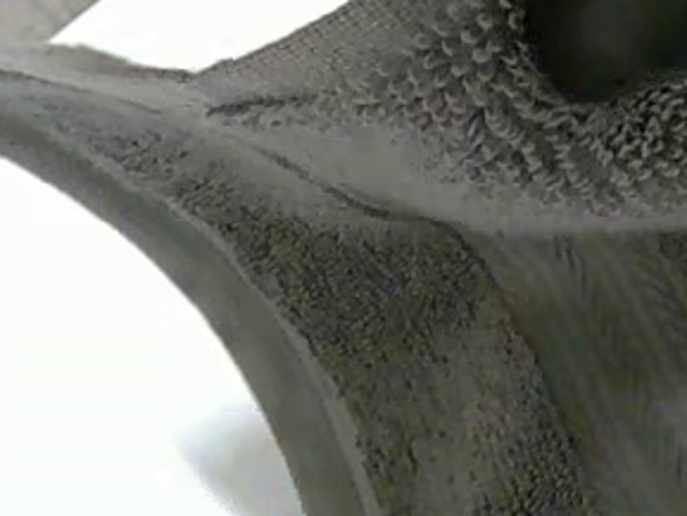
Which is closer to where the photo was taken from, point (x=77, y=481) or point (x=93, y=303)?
Point (x=77, y=481)
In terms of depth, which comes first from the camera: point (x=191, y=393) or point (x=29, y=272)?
Point (x=191, y=393)
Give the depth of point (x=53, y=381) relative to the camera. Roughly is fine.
43 centimetres
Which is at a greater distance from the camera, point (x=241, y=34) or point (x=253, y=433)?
Point (x=241, y=34)
